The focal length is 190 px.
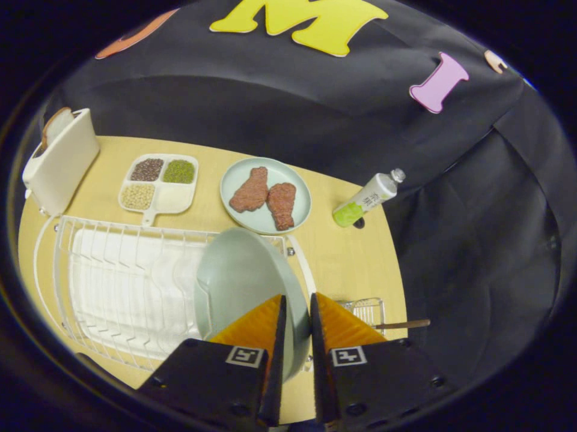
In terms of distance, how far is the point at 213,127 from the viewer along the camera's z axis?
46.5cm

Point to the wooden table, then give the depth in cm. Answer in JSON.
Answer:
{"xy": [342, 257], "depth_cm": 44.2}

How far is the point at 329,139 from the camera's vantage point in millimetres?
555

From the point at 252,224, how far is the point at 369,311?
1.194 feet

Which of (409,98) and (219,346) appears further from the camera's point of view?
(409,98)

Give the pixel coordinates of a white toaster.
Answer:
[62,159]

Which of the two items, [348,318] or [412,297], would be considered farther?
[412,297]

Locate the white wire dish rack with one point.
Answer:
[113, 282]

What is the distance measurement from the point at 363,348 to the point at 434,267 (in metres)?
0.89

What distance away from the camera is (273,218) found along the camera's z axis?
412 millimetres

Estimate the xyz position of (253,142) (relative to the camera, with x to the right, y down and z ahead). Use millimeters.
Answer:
(-107, -256, 543)

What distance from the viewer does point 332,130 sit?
1.715 ft

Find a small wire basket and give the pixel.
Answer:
(367, 308)

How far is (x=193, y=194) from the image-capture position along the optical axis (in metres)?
0.37

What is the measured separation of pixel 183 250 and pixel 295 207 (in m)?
0.27

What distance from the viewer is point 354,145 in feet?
1.90

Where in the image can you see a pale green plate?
[240,276]

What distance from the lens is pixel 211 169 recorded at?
440 millimetres

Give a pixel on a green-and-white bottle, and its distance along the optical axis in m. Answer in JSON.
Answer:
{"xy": [369, 197], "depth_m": 0.383}

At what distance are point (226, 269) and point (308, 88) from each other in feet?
1.62

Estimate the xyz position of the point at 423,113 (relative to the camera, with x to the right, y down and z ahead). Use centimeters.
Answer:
(43.3, -39.4, 42.4)

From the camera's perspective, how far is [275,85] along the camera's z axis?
1.220 ft

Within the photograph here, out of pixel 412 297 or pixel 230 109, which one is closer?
pixel 230 109
